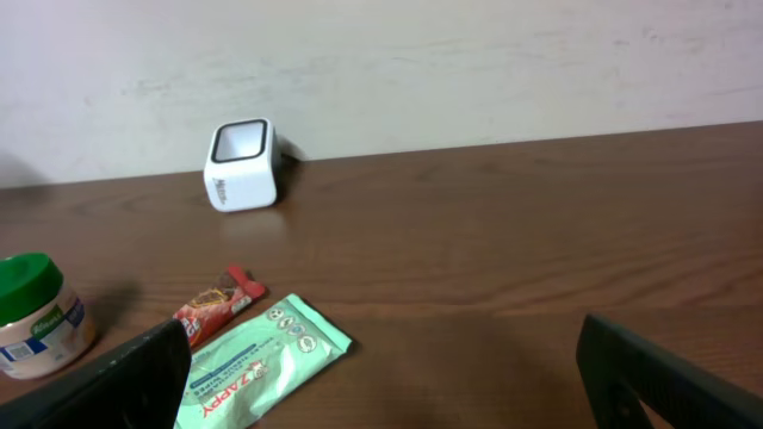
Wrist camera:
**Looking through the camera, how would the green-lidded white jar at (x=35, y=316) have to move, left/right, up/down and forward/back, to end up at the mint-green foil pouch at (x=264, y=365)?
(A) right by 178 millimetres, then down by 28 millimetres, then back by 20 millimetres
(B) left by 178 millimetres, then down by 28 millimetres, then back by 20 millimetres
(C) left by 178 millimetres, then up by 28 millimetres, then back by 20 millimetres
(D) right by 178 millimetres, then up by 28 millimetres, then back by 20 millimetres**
(A) right by 178 millimetres, then down by 28 millimetres, then back by 20 millimetres

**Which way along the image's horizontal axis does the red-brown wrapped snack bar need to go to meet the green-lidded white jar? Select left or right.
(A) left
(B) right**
(A) left

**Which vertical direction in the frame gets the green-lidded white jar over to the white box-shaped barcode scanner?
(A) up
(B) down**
(A) up

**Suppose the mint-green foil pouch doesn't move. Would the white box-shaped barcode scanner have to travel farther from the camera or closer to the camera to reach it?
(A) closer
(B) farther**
(A) closer

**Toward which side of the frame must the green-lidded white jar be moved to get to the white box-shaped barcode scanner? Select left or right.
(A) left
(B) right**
(B) right

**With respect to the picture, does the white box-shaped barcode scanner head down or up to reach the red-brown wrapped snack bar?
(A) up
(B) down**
(B) down

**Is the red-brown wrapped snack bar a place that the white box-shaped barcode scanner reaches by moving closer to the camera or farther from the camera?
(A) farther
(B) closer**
(B) closer

